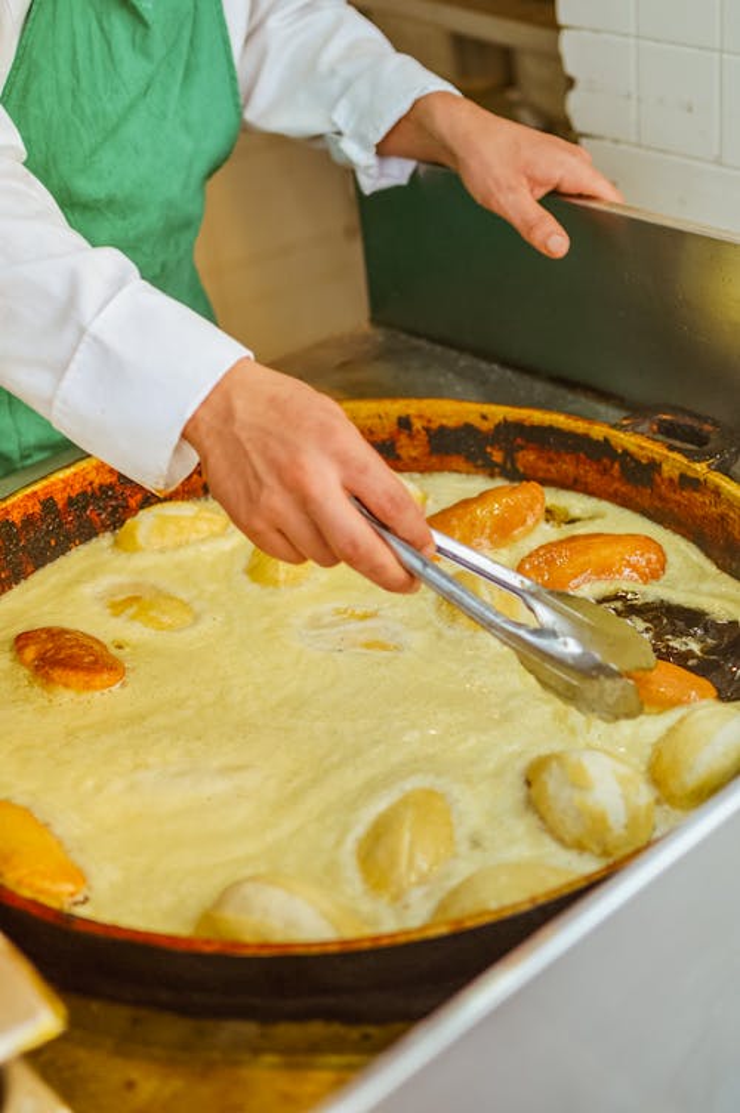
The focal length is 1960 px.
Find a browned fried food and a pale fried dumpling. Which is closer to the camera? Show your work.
Browned fried food: at (594, 560), depth ≈ 121.6 cm
Pale fried dumpling: at (277, 912), depth ≈ 94.4 cm
Depths: 94.4 < 121.6
Answer: pale fried dumpling
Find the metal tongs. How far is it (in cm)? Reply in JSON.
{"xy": [558, 637], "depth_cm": 101.6}
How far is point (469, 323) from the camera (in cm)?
156.7
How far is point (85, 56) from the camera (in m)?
1.379
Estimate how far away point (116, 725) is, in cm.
113.6
